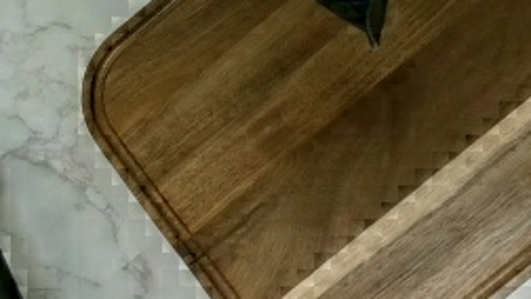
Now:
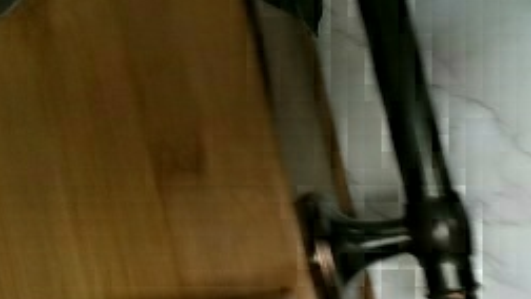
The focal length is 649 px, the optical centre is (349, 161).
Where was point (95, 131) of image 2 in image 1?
out of view
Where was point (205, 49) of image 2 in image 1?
out of view
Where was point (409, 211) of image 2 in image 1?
out of view
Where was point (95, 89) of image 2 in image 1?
out of view
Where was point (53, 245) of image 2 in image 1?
out of view
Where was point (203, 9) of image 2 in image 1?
out of view
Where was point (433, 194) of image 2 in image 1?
out of view
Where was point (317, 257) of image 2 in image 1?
out of view
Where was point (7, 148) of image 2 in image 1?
out of view
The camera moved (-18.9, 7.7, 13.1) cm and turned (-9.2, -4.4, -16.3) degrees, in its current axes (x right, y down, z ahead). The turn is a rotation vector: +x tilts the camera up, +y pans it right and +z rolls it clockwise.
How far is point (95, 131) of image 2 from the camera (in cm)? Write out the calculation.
Match in image 1: out of view, so can't triangulate
Estimated depth ≈ 24.6 cm
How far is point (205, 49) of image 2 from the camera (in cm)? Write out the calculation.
Match in image 1: out of view, so can't triangulate
Estimated depth ≈ 23.7 cm
